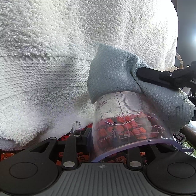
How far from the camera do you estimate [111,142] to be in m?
0.072

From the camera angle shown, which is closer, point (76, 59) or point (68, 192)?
point (68, 192)

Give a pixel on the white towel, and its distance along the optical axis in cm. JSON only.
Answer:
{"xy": [42, 60], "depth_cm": 10.9}

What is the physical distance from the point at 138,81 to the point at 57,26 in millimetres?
109

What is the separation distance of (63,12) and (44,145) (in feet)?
0.466

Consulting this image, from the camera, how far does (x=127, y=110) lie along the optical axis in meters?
0.089

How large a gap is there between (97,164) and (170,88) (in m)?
0.097

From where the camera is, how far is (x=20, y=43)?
0.277ft

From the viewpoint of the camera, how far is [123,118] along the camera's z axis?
84 millimetres

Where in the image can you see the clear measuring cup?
(123, 120)

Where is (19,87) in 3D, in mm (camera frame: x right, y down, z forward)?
(-88, -12, 103)

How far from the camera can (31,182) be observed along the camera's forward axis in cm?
3.6

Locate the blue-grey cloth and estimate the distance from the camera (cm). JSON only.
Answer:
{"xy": [114, 75], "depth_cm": 10.8}

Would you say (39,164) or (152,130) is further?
(152,130)

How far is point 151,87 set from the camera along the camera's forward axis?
3.97 inches

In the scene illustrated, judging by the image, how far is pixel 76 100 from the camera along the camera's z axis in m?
0.160

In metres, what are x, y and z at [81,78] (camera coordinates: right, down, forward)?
(-0.024, -0.027, 0.154)

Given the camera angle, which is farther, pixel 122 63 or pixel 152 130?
pixel 122 63

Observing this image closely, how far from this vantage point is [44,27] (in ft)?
0.305

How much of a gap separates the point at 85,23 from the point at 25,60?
0.278ft
